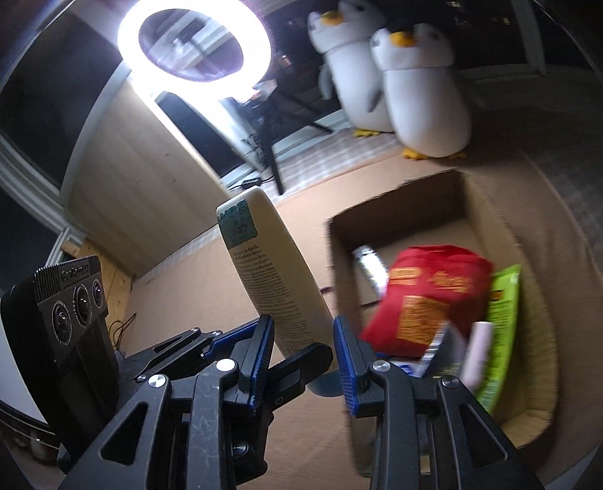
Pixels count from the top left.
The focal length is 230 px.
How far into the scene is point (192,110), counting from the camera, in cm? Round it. 40 centimetres
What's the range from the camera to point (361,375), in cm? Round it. 8 centimetres
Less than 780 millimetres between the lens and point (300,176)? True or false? true
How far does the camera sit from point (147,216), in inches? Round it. 20 inches
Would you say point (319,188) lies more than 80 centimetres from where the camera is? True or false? false
